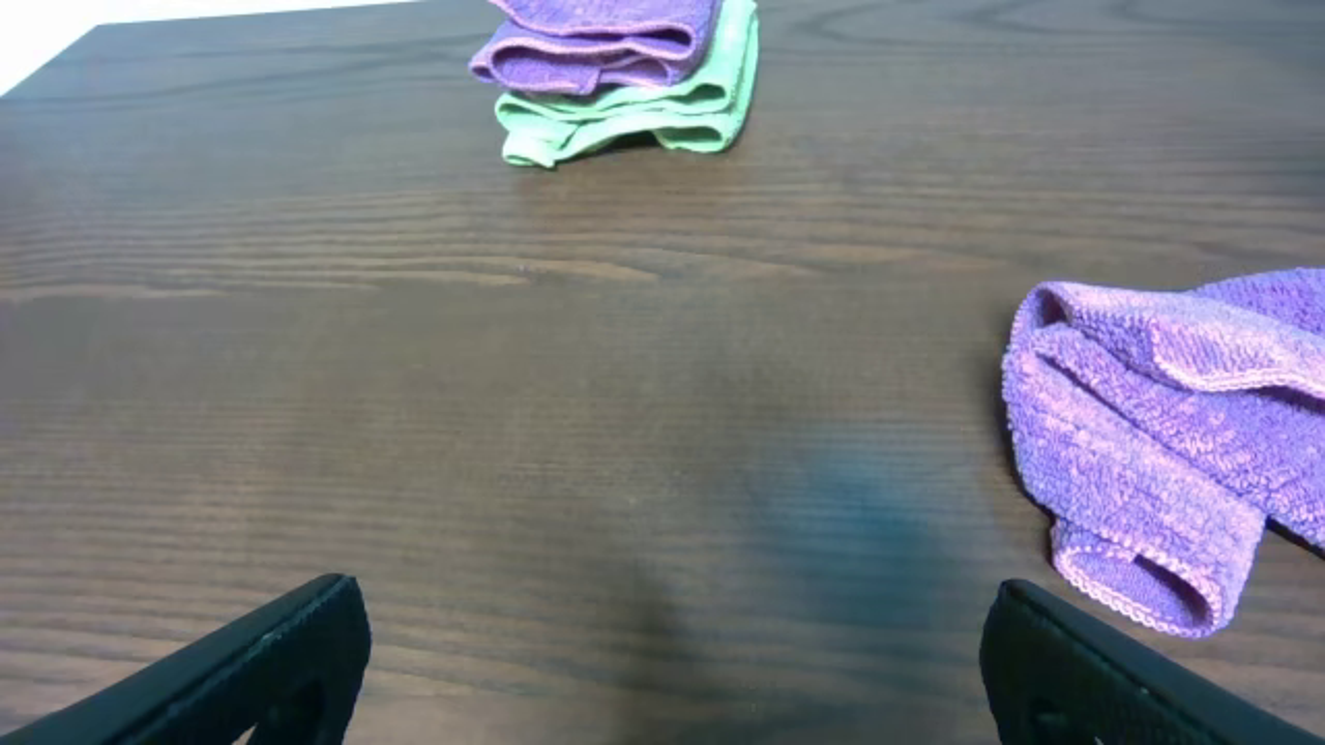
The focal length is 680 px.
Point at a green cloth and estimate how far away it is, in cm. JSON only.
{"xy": [692, 112], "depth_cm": 36.1}
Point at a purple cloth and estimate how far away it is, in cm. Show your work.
Position in the image: (1166, 381)
Endpoints: (1164, 292), (1164, 630)
Apparent span = 630 - 292 = 338 px
Actual span: about 10.6 cm
Depth = focal length * actual span / apparent span = 680 * 10.6 / 338 = 21.3 cm
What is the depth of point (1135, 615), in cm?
19.9
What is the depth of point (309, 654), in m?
0.08
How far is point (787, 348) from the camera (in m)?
0.28
